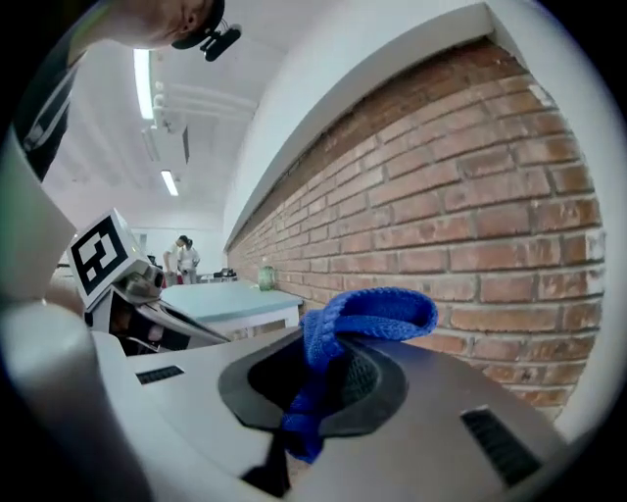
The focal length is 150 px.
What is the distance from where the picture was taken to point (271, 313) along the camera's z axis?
22.83 inches

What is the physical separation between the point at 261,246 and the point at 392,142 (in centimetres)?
112.5

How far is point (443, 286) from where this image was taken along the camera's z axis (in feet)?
0.805

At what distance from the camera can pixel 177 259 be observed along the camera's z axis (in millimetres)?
2648

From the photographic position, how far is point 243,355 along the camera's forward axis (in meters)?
0.060

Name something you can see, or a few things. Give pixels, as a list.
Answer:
- cloth [362,319]

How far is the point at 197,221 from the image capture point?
361.8 cm

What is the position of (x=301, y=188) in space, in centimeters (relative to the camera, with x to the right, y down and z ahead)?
(-6.8, -31.5, 69.4)

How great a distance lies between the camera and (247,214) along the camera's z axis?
137.4cm

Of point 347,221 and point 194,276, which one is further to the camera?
point 194,276

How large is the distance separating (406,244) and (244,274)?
6.298 feet

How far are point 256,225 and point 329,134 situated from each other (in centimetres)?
106.0

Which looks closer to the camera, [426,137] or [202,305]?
[426,137]

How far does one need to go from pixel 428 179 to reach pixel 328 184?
0.351 meters

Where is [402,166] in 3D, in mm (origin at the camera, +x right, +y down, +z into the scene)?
(218, -217, 309)

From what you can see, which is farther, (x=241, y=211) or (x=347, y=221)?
(x=241, y=211)

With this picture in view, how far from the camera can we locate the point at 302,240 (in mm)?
677

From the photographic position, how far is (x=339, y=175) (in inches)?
19.18
